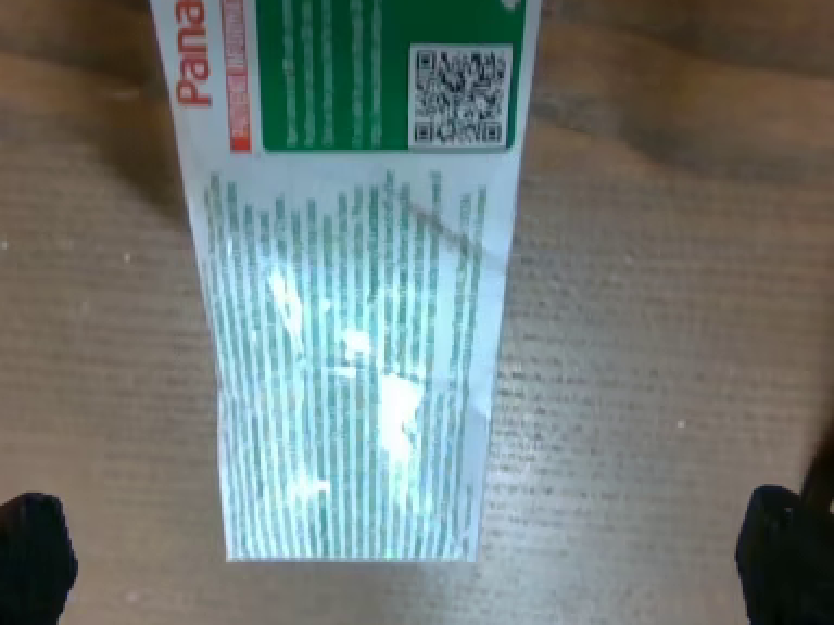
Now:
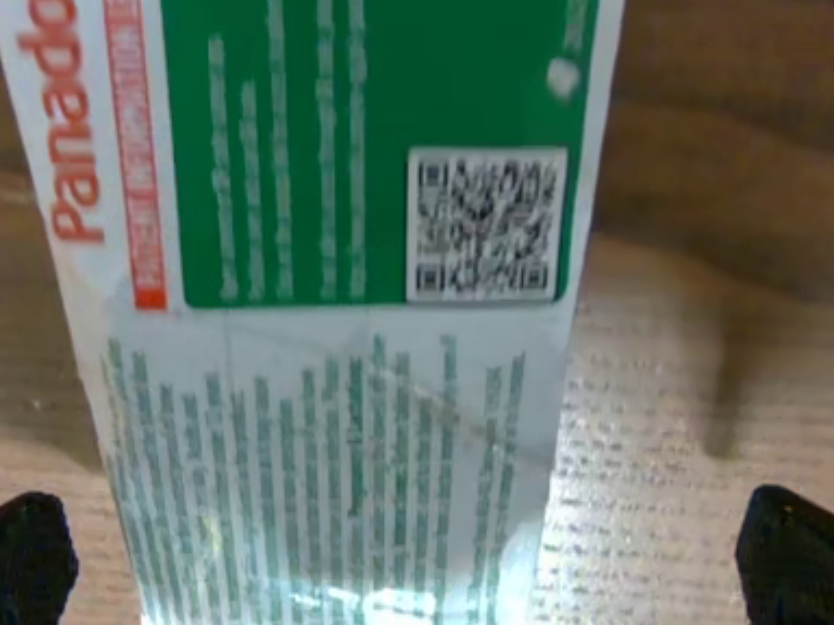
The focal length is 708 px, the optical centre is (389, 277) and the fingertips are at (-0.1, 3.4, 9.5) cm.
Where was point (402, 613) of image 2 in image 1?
[403, 377]
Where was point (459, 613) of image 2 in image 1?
[443, 380]
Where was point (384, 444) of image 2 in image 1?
[392, 248]
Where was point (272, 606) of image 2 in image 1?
[314, 369]
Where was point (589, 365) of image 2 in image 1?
[544, 228]
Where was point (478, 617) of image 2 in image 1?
[456, 385]
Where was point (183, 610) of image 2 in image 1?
[252, 374]
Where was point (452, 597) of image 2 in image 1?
[438, 367]
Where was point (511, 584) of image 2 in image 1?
[480, 363]
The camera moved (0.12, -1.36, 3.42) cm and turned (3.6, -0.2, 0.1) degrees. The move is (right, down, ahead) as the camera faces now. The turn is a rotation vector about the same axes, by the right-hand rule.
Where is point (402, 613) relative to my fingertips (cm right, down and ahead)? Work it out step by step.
Same point in image 1: (403, 377)
Lens distortion: small
With the camera's turn undone = (403, 377) rotated by (-3.6, 0.2, -0.1) degrees = (406, 423)
Parallax in y = 423 − 613 = -190 px
Pixels from centre = 423 − 277 = 146 px
Depth = (focal length × move down − pixels from centre × move ahead) / parallax = (708 × (-1.36) − 146 × 3.42) / (-190) = (-962.88 − 499.32) / (-190) = -1462.2 / (-190) = 7.7 cm
Right of the camera = (x − centre x) × depth / focal length = (402 − 389) × 7.7 / 708 = 0.1 cm
Down from the camera = (y − centre y) × depth / focal length = (613 − 277) × 7.7 / 708 = 3.7 cm
Offset = (right, down, depth) − fingertips = (0.1, 3.7, 7.7) − (-0.1, 3.4, 9.5) = (0.2, 0.3, -1.8) cm
Between the fingers? yes
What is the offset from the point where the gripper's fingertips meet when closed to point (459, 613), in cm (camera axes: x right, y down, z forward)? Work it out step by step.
Same point in image 1: (443, 380)
Lens distortion: small
With the camera's turn undone = (443, 380) rotated by (-3.6, 0.2, -0.1) degrees = (446, 426)
Parallax in y = 426 − 613 = -187 px
Pixels from centre = 426 − 277 = 149 px
Depth = (focal length × move down − pixels from centre × move ahead) / parallax = (708 × (-1.36) − 149 × 3.42) / (-187) = (-962.88 − 509.58) / (-187) = -1472.46 / (-187) = 7.9 cm
Right of the camera = (x − centre x) × depth / focal length = (459 − 389) × 7.9 / 708 = 0.8 cm
Down from the camera = (y − centre y) × depth / focal length = (613 − 277) × 7.9 / 708 = 3.7 cm
Offset = (right, down, depth) − fingertips = (0.8, 3.7, 7.9) − (-0.1, 3.4, 9.5) = (0.9, 0.3, -1.6) cm
Between the fingers? yes
